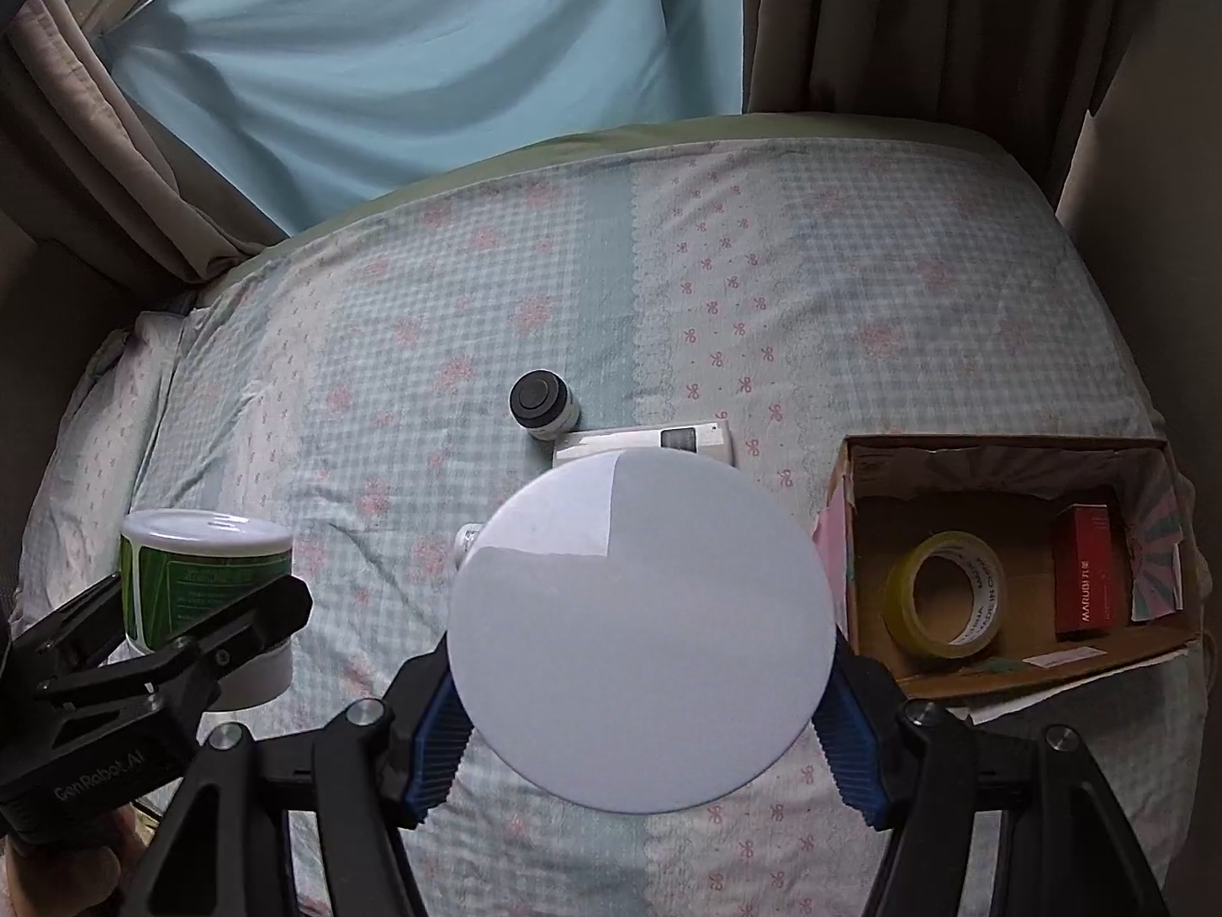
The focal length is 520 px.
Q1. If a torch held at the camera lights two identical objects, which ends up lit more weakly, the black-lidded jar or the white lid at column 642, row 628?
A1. the black-lidded jar

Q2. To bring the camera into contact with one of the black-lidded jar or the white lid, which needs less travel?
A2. the white lid

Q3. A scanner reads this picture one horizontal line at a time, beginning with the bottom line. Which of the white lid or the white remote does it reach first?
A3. the white lid

